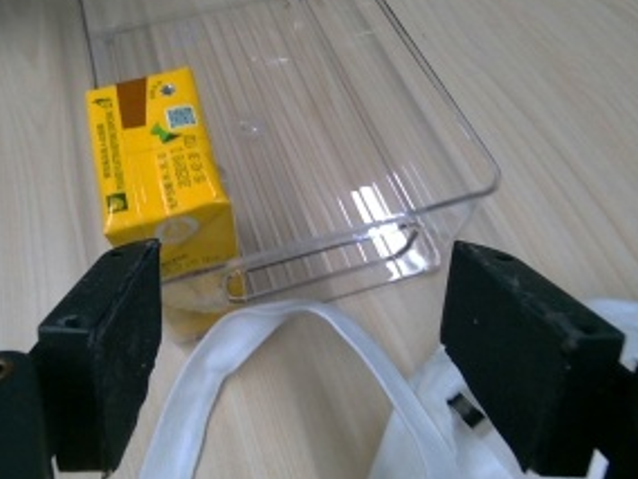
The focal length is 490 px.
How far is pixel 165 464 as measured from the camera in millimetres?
207

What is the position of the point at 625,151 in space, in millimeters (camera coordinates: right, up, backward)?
(184, 53, -320)

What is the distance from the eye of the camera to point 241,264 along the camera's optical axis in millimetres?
179

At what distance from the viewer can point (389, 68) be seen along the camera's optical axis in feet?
1.131

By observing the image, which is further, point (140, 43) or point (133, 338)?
point (140, 43)

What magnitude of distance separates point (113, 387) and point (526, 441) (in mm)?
63

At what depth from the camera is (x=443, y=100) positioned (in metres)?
0.329

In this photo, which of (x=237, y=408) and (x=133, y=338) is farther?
(x=237, y=408)

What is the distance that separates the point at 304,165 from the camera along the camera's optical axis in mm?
300

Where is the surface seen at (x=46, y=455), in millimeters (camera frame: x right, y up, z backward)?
(-29, -23, -49)

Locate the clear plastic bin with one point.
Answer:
[308,111]

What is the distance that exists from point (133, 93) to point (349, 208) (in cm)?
14.7

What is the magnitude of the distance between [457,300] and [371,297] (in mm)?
161

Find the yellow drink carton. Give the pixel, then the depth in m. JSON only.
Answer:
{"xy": [162, 187], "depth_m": 0.151}

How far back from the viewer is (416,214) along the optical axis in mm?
197

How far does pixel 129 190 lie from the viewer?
14.9 centimetres

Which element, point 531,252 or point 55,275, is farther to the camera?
point 531,252

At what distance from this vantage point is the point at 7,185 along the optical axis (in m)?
0.279

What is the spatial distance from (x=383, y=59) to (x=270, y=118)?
0.095 m
